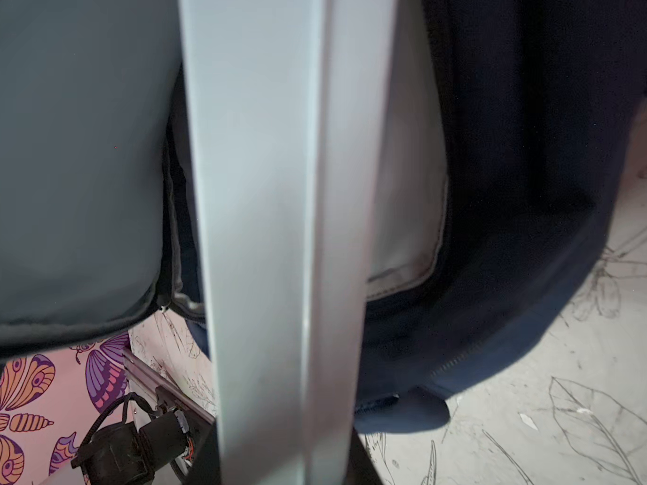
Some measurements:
(1) What's the straight distance from the point at [476, 445] over to the point at [3, 160] (millimetres)? A rough figure will do.
Solution: 261 mm
(2) Is the point at [156, 251] nearer than 400 mm to the camera or not? Yes or no?
Solution: Yes
(3) Is the point at [602, 305] nearer than 100 mm to the camera or not? Yes or no?
Solution: No
(4) Depth reading at the point at [68, 414] (millimetres)? A rough figure will do.
Solution: 616 mm
(5) What is the depth value of the point at [3, 160] (millimetres)? A rough figure will do.
Solution: 78 mm
(6) Depth to the point at [636, 243], please. (Unit: millimetres) A rough figure will do.
Solution: 151 mm
(7) Report the depth value at the point at [172, 301]. (Unit: millimetres) A rough figure will do.
Solution: 200 mm
(8) How far into the scene is the point at [476, 445], counting from the camera (millimetres)? A rough figure will do.
Solution: 208 mm
